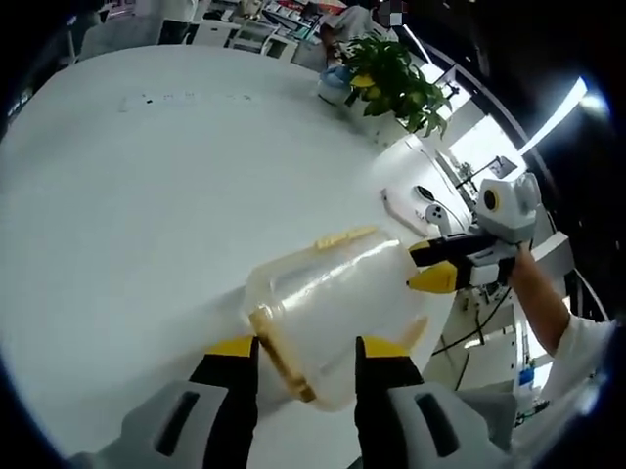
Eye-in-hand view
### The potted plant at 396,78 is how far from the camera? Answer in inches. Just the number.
15.1

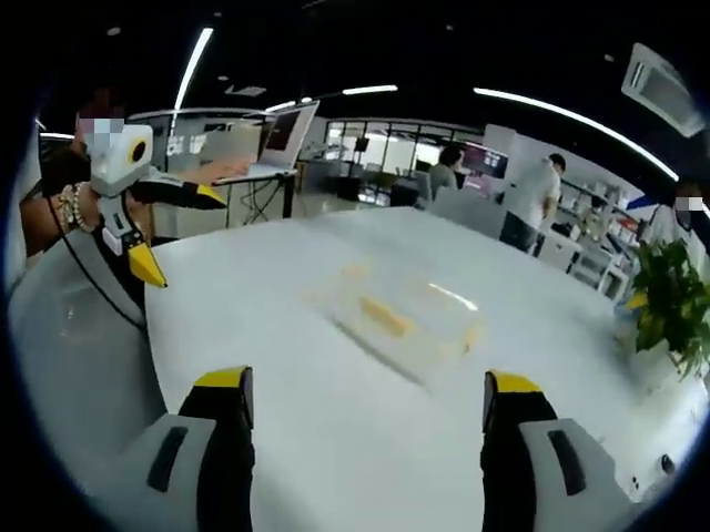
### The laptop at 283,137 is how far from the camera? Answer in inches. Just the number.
28.0

